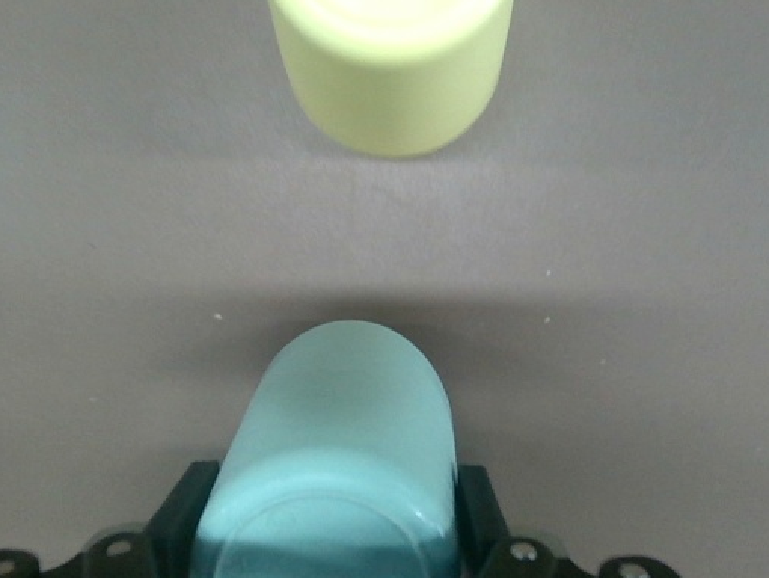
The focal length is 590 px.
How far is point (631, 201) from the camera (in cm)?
20.2
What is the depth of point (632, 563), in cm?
10.6
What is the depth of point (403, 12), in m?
0.121
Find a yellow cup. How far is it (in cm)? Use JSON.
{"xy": [392, 6], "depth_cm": 12.1}
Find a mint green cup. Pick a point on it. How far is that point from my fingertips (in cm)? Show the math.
Where the fingertips would meet: pixel (342, 494), depth ≈ 16.4 cm
Mint green cup: pixel (327, 534), depth ≈ 12.1 cm
Forward = object depth - fingertip depth = 12.1 - 16.4 = -4.3 cm
Right of the fingertips ≈ 0.0 cm
Down from the fingertips ≈ -0.7 cm
Straight-line distance = sqrt(forward^2 + right^2 + down^2) = sqrt((-4.3)^2 + 0.0^2 + (-0.7)^2) = 4.4 cm
